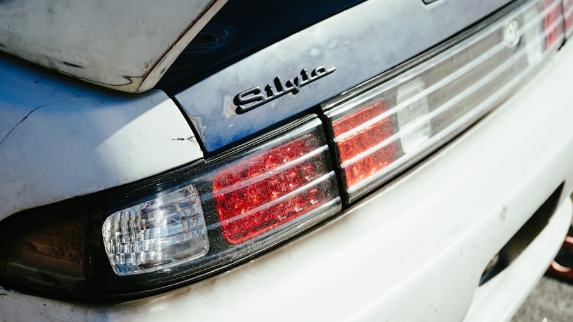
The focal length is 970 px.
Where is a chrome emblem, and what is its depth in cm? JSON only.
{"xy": [276, 89], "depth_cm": 105.1}
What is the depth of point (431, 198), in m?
1.157
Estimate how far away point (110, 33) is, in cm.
97.9
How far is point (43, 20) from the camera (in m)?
0.994
